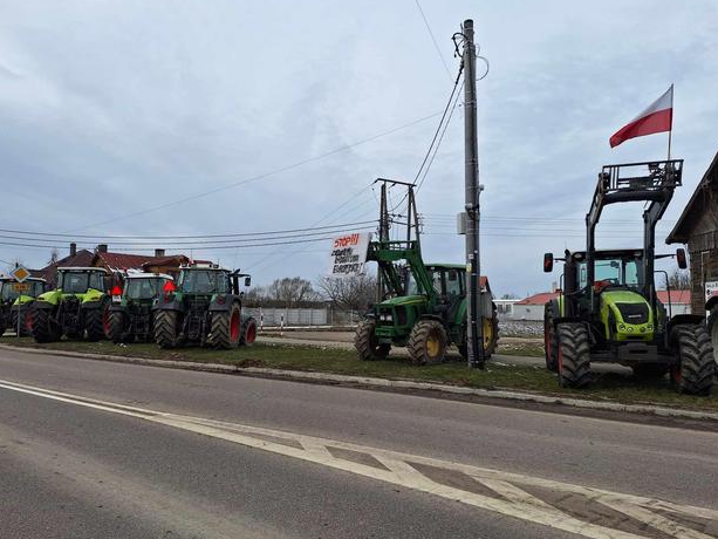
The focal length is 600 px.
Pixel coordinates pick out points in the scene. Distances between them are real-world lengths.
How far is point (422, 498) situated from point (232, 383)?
763 centimetres

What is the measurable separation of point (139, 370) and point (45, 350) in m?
7.63

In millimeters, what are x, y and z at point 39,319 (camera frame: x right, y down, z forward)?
(-11954, 1866, 22112)

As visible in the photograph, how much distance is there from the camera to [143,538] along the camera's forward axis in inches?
158

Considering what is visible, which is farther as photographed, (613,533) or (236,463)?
(236,463)

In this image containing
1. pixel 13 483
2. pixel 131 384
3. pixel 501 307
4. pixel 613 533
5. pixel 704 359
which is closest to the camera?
pixel 613 533

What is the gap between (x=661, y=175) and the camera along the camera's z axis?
10914 mm

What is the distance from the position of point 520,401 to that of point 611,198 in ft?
14.3

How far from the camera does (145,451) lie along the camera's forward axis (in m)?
6.20

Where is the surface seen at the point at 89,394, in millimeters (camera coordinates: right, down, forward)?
(-4576, 2121, 10039)

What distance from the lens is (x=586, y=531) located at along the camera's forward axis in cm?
407

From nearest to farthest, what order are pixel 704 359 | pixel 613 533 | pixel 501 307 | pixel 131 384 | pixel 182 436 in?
pixel 613 533 < pixel 182 436 < pixel 704 359 < pixel 131 384 < pixel 501 307

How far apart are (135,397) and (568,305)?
8.40 meters

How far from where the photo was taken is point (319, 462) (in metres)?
5.79

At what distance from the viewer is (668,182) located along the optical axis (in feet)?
35.4

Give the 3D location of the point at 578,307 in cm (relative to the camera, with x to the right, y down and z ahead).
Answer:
(442, 77, 1205)

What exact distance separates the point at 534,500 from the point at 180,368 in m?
11.7

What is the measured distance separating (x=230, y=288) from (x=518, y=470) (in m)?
16.4

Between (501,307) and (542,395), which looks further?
(501,307)

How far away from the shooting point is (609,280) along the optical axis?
1168cm

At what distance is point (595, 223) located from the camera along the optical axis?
1178cm

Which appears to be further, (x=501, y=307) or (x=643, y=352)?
(x=501, y=307)

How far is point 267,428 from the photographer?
7325 mm
